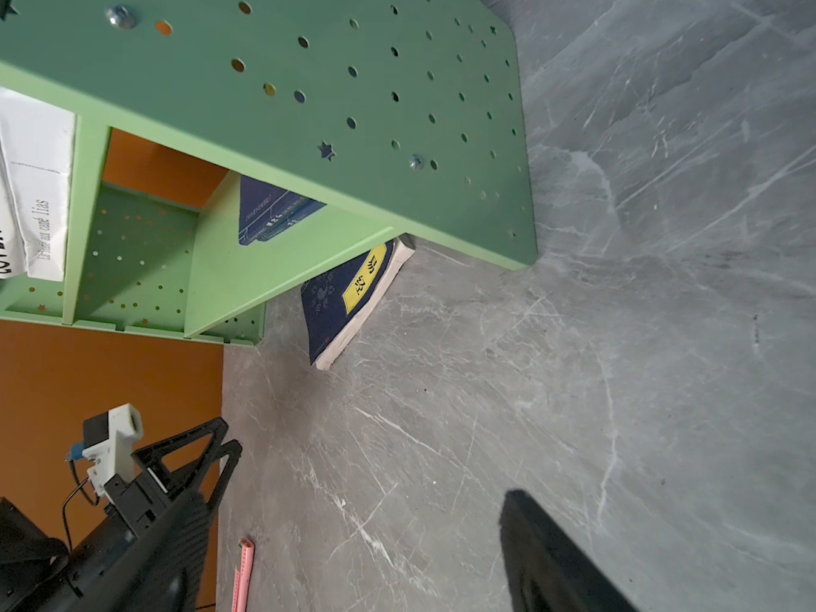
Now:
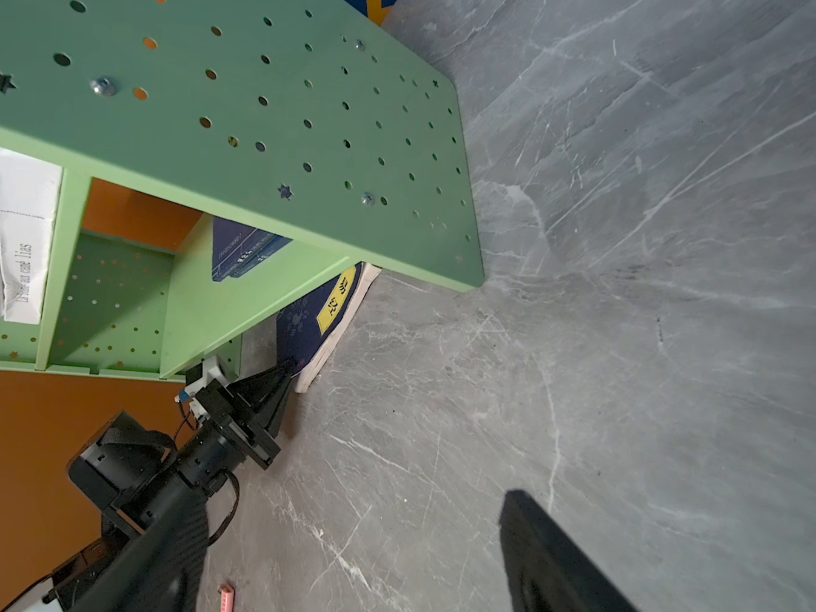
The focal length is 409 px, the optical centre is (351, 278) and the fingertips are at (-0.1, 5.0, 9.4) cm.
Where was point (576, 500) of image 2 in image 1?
[632, 507]
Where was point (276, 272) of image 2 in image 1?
[306, 238]
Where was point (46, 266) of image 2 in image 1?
[66, 224]
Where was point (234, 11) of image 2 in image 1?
out of view
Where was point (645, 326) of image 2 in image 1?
[737, 323]
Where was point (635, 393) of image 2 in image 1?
[716, 399]
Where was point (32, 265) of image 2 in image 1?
[51, 222]
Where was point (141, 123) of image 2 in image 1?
[164, 62]
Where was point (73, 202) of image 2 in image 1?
[89, 153]
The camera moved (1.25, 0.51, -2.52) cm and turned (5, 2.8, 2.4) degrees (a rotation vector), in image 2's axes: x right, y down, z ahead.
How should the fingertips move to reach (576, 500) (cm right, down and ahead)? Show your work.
Same point in image 1: (632, 507)
Lens distortion: small
Without the rotation = (632, 507) rotated by (-5, -2.8, -2.4) degrees = (627, 536)
Parallax in x = 627 - 576 = 51 px
Pixels from centre = 627 - 351 = 276 px
Depth = (focal length · move right - pixels from centre · move ahead) / parallax = (409 · 1.25 - 276 · (-2.52)) / 51 = (511.25 - (-695.52)) / 51 = 1206.77 / 51 = 23.7 cm
Right of the camera ≈ 13.1 cm
Down from the camera ≈ 12.1 cm
Offset = (right, down, depth) - fingertips = (13.1, 12.1, 23.7) - (-0.1, 5.0, 9.4) = (13.2, 7.1, 14.3) cm
If I closed now, would that point be between the fingertips? no
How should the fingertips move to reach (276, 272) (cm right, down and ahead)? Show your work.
Same point in image 1: (306, 238)
Lens distortion: small
Without the rotation = (306, 238) rotated by (-5, -2.8, -2.4) degrees = (285, 276)
Parallax in x = 285 - 276 = 9 px, too small to triangulate
Depth by eye ≈ 34.2 cm
Right of the camera = (x - centre x) · depth / focal length = (276 - 351) · 34.2 / 409 = -6.3 cm
Down from the camera = (y - centre y) · depth / focal length = (272 - 278) · 34.2 / 409 = -0.5 cm
Offset = (right, down, depth) - fingertips = (-6.3, -0.5, 34.2) - (-0.1, 5.0, 9.4) = (-6.2, -5.5, 24.8) cm
If I closed now, would that point be between the fingertips? no
